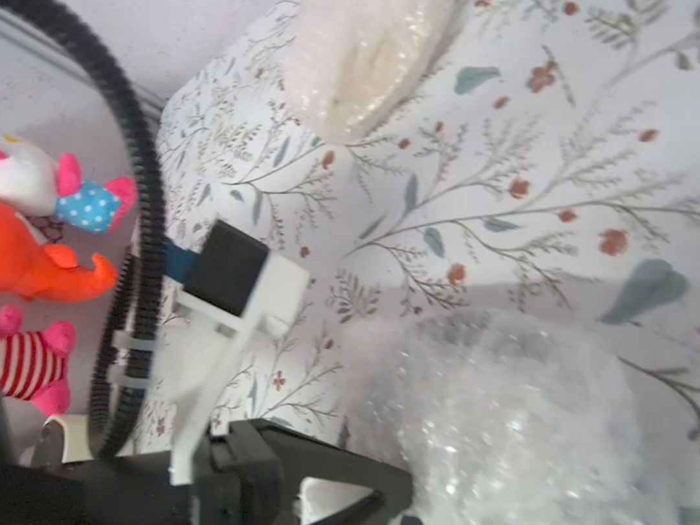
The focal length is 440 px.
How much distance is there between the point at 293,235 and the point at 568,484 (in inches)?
10.90

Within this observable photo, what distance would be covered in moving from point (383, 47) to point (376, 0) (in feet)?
0.085

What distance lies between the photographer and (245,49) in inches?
21.81

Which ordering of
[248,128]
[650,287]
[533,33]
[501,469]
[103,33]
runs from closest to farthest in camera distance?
[501,469] → [650,287] → [533,33] → [248,128] → [103,33]

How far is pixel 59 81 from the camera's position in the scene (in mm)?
694

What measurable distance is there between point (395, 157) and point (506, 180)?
92mm

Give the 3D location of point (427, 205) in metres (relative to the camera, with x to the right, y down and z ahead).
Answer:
(0.049, -0.033, 0.279)

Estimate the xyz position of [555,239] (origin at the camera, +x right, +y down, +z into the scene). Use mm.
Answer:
(101, -10, 216)

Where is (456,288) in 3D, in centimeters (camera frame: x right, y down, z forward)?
(6.0, 1.4, 24.6)

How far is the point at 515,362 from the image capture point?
16.8cm

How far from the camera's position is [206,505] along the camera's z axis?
0.136 m

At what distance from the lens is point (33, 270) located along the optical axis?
56.3 centimetres

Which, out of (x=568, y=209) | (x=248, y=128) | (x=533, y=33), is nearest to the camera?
(x=568, y=209)

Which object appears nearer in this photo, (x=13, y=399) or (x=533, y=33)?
(x=533, y=33)

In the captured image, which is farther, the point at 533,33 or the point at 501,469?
the point at 533,33

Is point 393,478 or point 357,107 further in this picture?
point 357,107

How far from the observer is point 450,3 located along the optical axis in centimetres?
28.8

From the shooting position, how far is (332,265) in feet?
1.071

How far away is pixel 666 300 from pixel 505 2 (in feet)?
0.652

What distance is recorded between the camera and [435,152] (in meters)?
0.288

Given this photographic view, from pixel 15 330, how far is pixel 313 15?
1.651 ft

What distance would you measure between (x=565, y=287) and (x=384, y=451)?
4.48 inches

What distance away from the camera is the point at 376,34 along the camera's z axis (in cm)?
30.1
